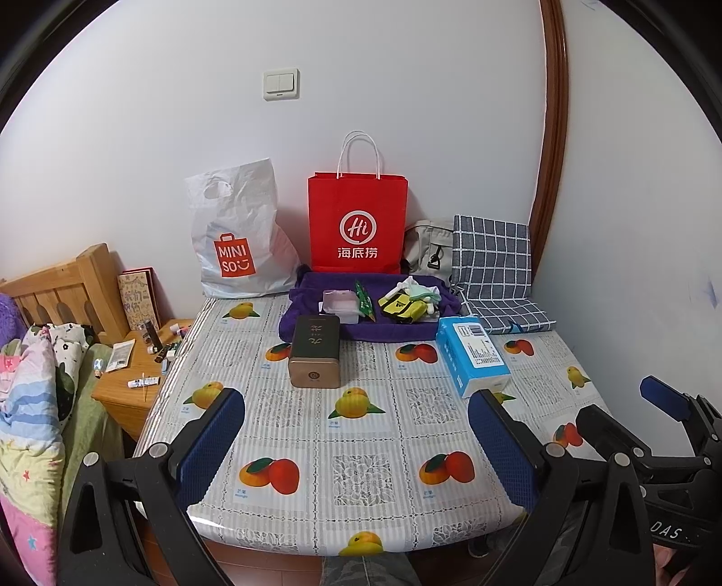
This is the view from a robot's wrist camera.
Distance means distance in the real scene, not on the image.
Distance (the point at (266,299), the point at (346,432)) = 39.6 cm
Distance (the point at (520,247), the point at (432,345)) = 40.5 cm
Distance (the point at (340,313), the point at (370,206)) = 25.8 cm
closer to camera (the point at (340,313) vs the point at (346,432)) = the point at (346,432)
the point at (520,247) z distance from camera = 66.1 cm
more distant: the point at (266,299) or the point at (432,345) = the point at (266,299)
